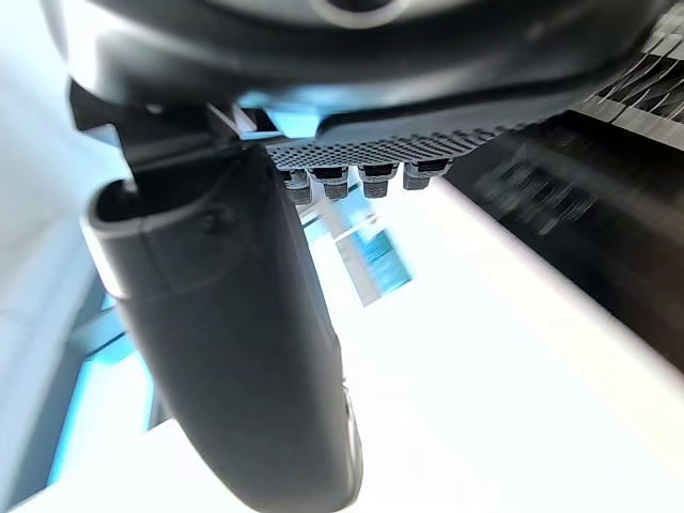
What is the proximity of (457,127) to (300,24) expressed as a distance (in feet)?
0.110

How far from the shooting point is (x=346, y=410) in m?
0.081

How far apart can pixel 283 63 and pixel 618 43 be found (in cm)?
4.5

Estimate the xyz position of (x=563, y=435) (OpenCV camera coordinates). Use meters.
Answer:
(0.178, 0.142, 0.263)

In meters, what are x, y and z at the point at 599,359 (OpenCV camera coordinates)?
(0.128, 0.050, 0.163)

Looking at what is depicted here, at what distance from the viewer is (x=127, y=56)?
43 mm

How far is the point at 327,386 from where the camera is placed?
69 millimetres

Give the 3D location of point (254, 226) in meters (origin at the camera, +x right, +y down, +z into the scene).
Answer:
(-0.014, -0.006, 0.051)

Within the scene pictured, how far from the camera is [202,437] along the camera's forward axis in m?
0.063

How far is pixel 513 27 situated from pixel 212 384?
2.78 inches

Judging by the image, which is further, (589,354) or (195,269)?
(589,354)

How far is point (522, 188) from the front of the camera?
297 mm

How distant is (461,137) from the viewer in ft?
0.220

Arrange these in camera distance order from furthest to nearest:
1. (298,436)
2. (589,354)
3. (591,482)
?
1. (591,482)
2. (589,354)
3. (298,436)

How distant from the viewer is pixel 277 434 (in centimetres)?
6.7

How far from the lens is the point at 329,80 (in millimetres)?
45

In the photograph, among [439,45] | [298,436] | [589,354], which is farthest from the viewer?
[589,354]

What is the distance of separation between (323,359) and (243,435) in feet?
0.071

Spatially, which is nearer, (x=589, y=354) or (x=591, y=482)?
(x=589, y=354)

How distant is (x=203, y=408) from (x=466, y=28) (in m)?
0.073

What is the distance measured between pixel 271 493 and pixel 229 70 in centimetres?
8.5

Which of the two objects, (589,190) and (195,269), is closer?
(195,269)

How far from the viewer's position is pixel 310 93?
0.155 feet
